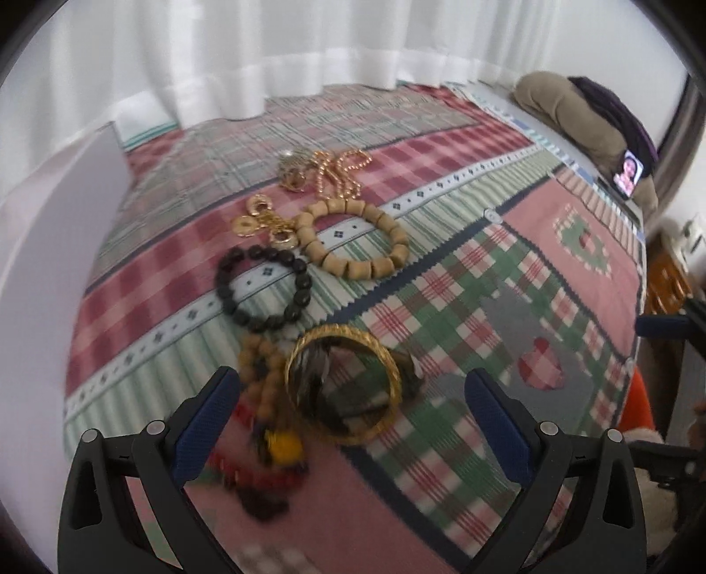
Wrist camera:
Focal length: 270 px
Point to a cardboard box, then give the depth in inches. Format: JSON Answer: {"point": null, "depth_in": null}
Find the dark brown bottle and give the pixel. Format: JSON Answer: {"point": null}
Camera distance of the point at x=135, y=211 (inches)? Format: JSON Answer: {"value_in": 9.1}
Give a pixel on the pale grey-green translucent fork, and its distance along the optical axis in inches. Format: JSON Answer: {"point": null, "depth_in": null}
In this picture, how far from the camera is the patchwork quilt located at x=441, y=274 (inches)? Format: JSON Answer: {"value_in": 8.3}
